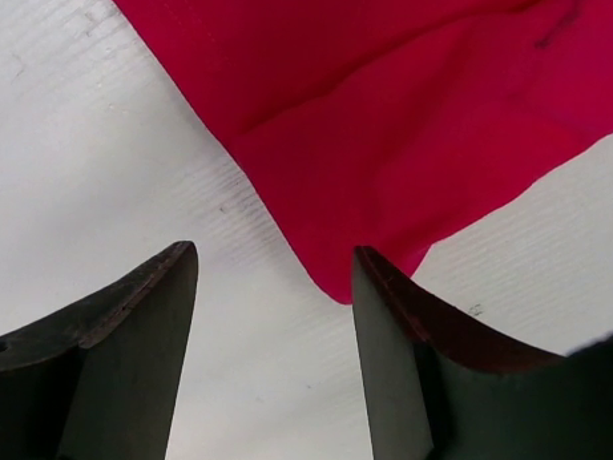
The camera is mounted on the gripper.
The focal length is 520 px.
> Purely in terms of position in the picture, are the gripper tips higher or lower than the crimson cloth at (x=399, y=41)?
lower
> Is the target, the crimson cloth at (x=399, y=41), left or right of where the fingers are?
right
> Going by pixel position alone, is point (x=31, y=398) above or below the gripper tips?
below
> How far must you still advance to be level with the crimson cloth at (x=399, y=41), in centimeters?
7.0
